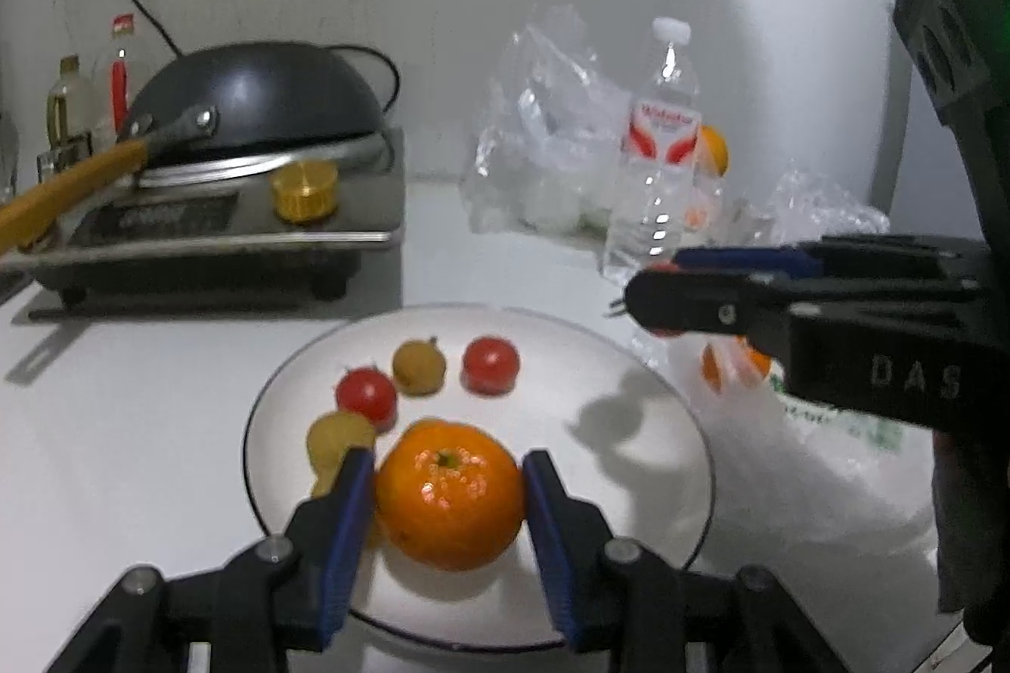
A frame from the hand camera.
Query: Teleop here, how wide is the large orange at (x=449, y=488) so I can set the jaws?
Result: 1.5 inches wide.
